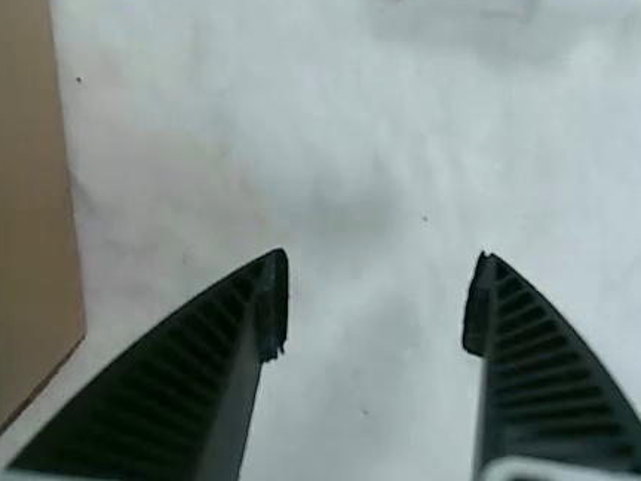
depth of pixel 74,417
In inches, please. Around 3.5 inches.
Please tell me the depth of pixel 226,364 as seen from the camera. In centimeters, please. I'd estimate 10.0 centimeters.
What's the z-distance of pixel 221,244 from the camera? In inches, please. Its depth is about 5.8 inches.
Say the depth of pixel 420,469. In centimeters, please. I'd estimate 15.8 centimeters.
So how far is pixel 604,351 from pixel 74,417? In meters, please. That's roughly 0.115 meters.
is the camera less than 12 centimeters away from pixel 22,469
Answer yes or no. Yes
